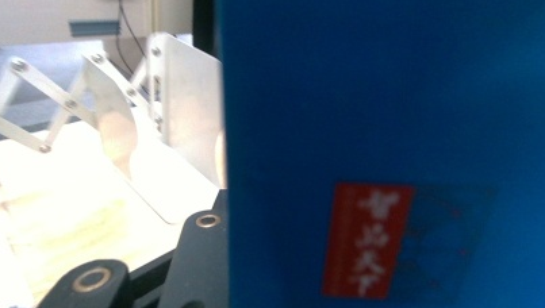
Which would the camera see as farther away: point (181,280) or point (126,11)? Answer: Point (126,11).
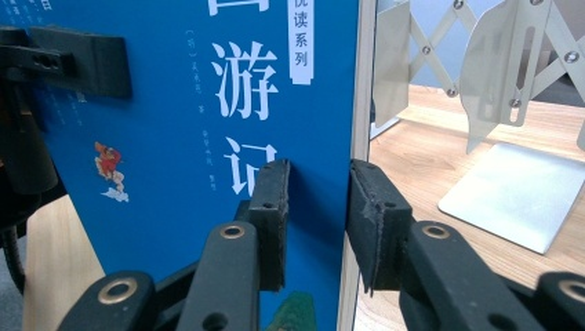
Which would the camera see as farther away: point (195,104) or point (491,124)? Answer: Point (491,124).
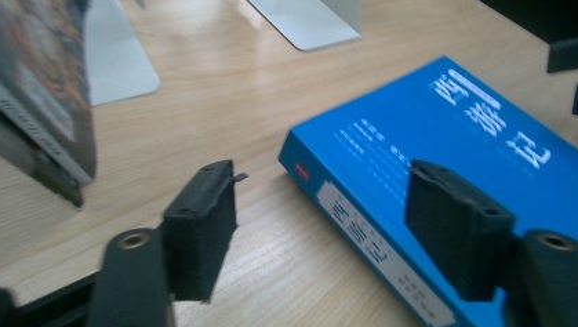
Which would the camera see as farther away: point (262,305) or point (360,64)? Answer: Point (360,64).
